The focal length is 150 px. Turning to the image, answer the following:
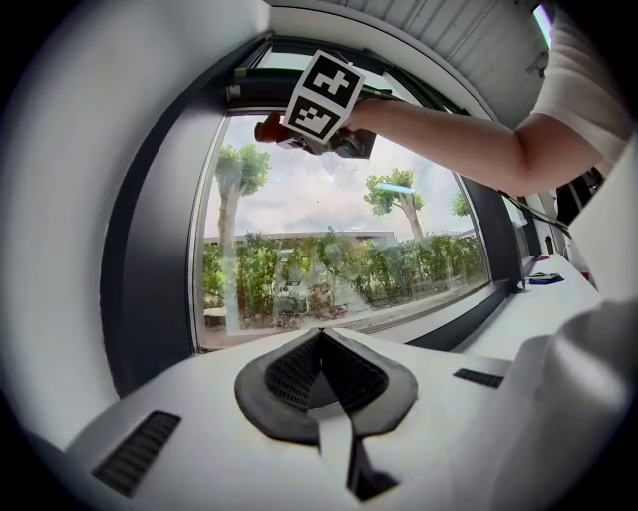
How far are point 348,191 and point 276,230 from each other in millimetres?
198

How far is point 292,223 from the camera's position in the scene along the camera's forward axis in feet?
1.017

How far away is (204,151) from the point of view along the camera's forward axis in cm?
21.9

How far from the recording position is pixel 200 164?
0.213 metres

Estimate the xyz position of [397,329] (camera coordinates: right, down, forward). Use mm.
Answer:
(147, 145, 249)

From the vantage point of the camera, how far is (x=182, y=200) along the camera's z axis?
0.174 m

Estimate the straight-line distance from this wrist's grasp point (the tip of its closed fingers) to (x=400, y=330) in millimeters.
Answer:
211

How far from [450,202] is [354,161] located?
0.403m

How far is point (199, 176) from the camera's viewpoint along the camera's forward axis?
0.216 metres

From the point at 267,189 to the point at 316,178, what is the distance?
0.387ft

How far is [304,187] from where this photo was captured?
0.329m

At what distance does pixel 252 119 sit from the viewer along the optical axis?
0.319 meters

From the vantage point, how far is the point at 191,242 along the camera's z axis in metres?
0.203

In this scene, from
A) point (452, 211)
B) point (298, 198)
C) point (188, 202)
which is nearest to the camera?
point (188, 202)

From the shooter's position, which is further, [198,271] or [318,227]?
[318,227]

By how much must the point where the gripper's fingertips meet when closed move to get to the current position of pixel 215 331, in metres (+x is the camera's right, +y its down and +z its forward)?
(-0.186, 0.081, 0.102)

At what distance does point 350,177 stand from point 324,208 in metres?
0.120

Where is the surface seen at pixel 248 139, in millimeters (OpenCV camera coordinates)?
(-180, -291, 309)

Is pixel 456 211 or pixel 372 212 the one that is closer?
pixel 372 212

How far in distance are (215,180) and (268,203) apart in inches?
5.07

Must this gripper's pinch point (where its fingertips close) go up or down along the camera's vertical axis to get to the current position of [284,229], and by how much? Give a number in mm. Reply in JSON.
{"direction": "up", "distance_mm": 104}

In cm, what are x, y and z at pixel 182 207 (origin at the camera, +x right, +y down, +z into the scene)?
(-20.5, -7.0, 17.5)

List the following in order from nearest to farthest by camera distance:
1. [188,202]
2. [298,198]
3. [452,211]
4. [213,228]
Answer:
[188,202] < [213,228] < [298,198] < [452,211]

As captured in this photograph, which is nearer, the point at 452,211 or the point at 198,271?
the point at 198,271

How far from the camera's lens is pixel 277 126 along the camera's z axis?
224 mm

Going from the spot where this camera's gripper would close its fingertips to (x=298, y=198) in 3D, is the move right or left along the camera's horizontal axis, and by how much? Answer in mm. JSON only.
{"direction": "left", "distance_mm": 54}

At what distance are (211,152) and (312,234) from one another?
0.938 feet
